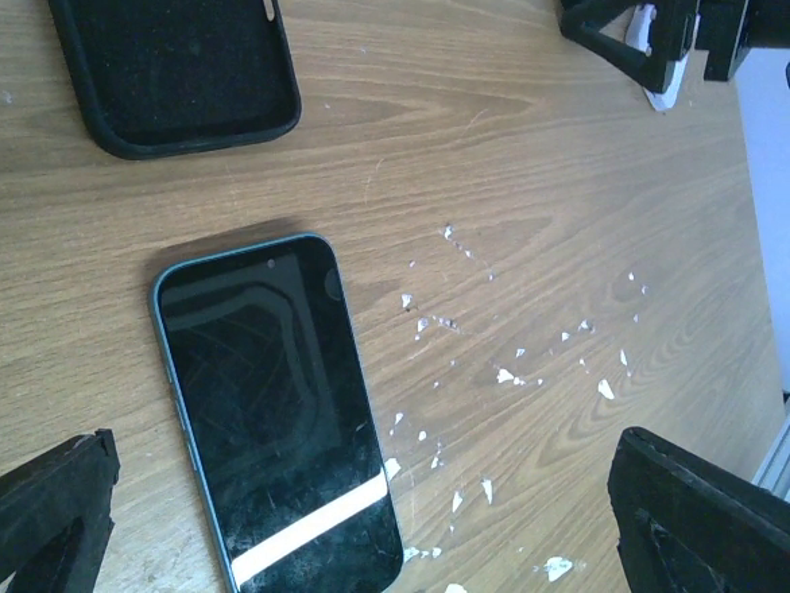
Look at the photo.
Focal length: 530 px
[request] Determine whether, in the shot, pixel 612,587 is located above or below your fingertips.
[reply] In the shot, pixel 612,587 is below the fingertips.
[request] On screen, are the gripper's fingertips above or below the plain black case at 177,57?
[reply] The gripper's fingertips appear below the plain black case at 177,57 in the photo.
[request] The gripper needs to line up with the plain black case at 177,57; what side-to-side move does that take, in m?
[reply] Roughly 0.061 m to the left.
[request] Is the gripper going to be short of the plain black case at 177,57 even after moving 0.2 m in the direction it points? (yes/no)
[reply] no
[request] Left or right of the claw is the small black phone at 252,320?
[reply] Left, that's it.
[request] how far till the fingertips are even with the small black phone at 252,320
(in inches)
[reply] Estimated 3.5 in.
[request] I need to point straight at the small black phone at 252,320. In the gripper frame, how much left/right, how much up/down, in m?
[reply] It's 0.037 m to the left and 0.021 m down.
